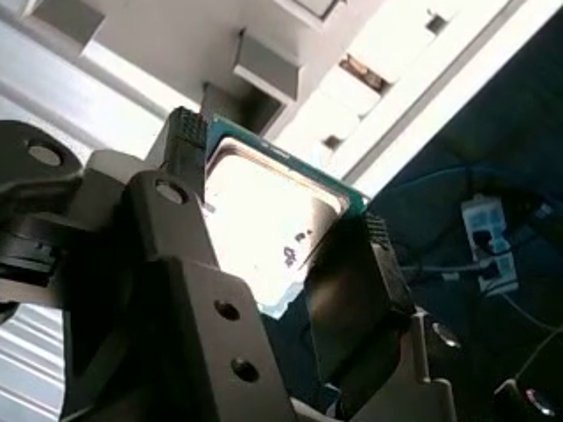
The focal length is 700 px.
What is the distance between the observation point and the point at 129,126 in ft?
1.267

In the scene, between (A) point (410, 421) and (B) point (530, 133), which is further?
(B) point (530, 133)

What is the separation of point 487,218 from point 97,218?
1.340 m

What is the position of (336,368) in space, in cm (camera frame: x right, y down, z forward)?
(1.1, 3.1, 13.8)

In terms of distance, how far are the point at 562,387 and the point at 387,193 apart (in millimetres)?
674

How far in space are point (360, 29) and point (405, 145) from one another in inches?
2.80

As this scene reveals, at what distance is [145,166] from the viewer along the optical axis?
12.9 cm

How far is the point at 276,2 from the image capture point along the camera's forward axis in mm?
338

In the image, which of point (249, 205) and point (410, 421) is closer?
point (410, 421)

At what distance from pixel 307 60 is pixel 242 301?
27.8 centimetres

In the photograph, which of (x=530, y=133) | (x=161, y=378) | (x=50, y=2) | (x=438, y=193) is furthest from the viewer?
(x=438, y=193)

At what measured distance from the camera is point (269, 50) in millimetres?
350

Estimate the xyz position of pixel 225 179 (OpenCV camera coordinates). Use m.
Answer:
(-0.012, -0.006, 0.143)

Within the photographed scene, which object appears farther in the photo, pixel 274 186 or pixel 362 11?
pixel 362 11

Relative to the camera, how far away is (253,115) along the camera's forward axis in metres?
0.359

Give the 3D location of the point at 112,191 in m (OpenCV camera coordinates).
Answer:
(-0.029, -0.003, 0.117)

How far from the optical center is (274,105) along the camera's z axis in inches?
13.21

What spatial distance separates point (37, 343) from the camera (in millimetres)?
489

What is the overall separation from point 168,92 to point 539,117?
1.036m

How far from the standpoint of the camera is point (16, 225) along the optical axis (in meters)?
0.100

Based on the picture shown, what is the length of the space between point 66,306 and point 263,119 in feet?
0.787

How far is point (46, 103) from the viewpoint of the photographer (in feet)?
1.248

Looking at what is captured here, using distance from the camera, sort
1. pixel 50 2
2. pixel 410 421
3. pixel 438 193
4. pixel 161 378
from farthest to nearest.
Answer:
pixel 438 193, pixel 50 2, pixel 410 421, pixel 161 378
